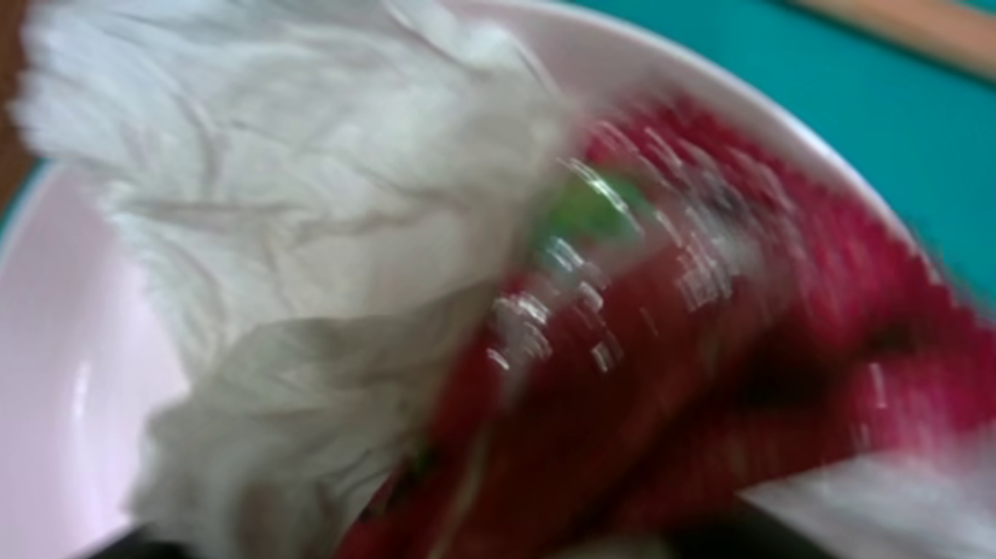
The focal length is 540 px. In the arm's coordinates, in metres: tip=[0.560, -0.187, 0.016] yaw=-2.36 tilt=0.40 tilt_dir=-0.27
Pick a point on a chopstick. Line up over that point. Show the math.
Chopstick: at (939, 27)
Going straight down, the gripper lands at: (467, 485)
Error right in the picture ~ 0.075 m
Error up in the picture ~ 0.079 m
Picture right, in the arm's axes = (cos(yaw), sin(yaw)) = (cos(-2.36), sin(-2.36)) = (-0.710, -0.704)
Picture up, in the arm's axes = (-sin(yaw), cos(yaw)) = (0.704, -0.710)
Move = error right * picture right + error up * picture up = 0.075 * (-0.710, -0.704) + 0.079 * (0.704, -0.710) = (0.002, -0.109) m
Target = tip + move = (0.560, -0.187) + (0.002, -0.109) = (0.562, -0.296) m
Distance to move = sqrt(0.002**2 + (-0.109)**2) = 0.109 m
Already lined up (within 0.02 m)? 0.109 >= 0.02, so no
